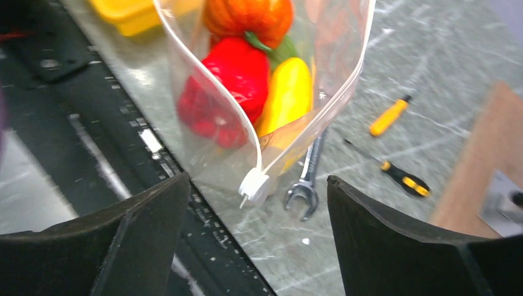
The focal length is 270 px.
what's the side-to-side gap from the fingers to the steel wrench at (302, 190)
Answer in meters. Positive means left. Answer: -0.055
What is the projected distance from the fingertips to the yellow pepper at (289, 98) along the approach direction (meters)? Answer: 0.105
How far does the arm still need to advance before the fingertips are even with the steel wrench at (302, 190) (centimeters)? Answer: 11.1
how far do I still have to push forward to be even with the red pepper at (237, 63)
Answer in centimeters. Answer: 10.5
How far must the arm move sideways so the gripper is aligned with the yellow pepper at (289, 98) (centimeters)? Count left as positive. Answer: -2.6
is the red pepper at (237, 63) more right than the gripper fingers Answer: nope
